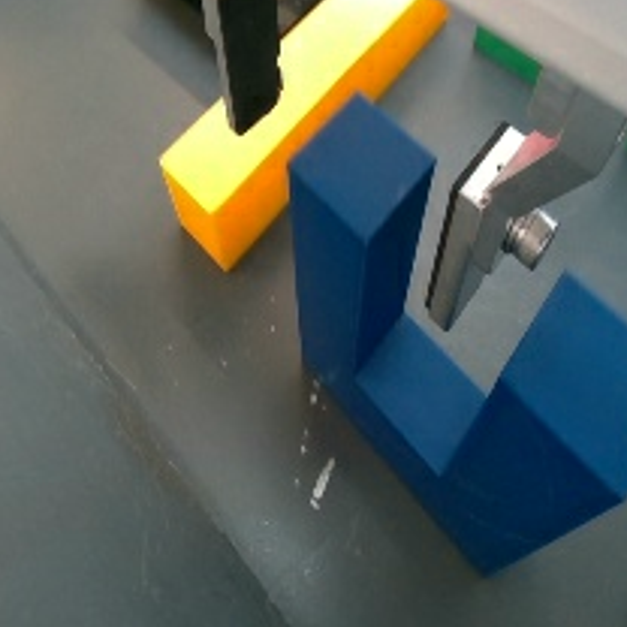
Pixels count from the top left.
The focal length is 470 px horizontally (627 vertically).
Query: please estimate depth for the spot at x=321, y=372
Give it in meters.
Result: 0.207
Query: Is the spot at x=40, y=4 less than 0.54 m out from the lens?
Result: yes
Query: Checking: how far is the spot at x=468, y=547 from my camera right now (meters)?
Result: 0.178
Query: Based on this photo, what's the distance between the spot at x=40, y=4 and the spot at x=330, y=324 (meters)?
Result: 0.302
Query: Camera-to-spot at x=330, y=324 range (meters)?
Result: 0.168
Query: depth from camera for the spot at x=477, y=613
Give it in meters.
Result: 0.179
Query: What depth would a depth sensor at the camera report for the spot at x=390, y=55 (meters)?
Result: 0.265
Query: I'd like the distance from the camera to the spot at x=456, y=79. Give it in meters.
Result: 0.283
